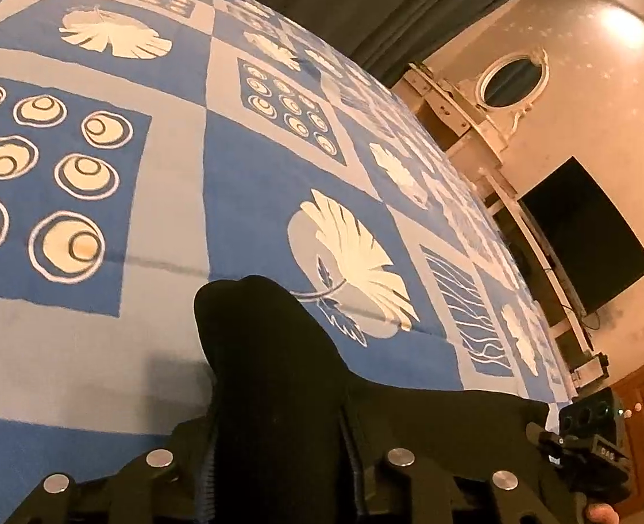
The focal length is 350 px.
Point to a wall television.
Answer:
(589, 238)

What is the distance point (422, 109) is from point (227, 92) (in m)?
2.726

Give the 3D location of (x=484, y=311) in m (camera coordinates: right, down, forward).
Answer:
(0.238, 0.065, 0.477)

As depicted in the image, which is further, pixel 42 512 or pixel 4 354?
pixel 4 354

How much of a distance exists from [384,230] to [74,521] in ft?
1.166

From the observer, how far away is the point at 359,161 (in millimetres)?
466

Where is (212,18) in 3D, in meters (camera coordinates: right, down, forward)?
(-0.183, -0.466, 0.527)

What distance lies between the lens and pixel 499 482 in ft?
0.202

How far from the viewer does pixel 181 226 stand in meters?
0.180

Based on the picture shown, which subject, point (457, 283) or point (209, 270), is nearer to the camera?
point (209, 270)

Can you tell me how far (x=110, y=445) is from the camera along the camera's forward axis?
8.8 centimetres

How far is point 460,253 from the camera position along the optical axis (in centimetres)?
55.5

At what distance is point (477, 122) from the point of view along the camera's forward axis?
245.1cm

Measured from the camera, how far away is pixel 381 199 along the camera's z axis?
0.430 m

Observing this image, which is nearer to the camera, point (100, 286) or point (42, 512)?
point (42, 512)

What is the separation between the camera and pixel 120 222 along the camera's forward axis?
0.495ft

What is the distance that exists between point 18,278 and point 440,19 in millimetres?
3563

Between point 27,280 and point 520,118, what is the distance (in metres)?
3.079
